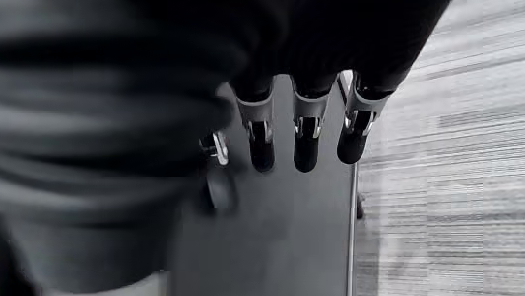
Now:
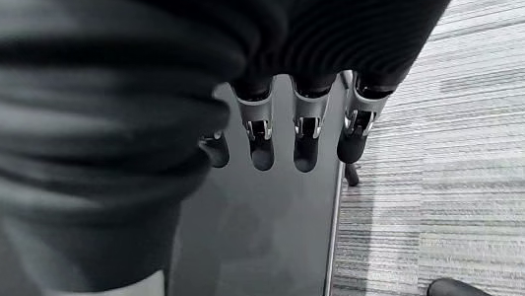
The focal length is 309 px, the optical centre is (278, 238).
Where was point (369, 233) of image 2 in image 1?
[377, 264]
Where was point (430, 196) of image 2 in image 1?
[436, 228]
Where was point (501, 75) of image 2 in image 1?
[498, 111]
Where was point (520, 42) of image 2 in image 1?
[513, 80]
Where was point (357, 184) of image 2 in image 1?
[362, 216]
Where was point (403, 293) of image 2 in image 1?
out of view
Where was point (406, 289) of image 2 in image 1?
out of view
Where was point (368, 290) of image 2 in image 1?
out of view
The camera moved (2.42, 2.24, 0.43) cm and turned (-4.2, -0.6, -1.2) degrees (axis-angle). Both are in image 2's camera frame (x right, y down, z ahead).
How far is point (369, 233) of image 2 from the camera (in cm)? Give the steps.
Match in image 1: (377, 264)
Lens distortion: small
Corrected for the turn = (377, 264) rotated by (4.2, 0.6, 1.2) degrees = (380, 243)
Shift in x = 380 - 369 = 11 px
Pixels from centre = 380 - 278 = 102 px
Depth = (focal length · move right - pixels from centre · move ahead) / shift = (309 · 2.42 - 102 · 0.43) / 11 = (747.78 - 43.86) / 11 = 703.92 / 11 = 64.0 cm
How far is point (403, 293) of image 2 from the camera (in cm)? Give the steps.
Match in image 1: out of view, so can't triangulate
Depth by eye ≈ 57.6 cm
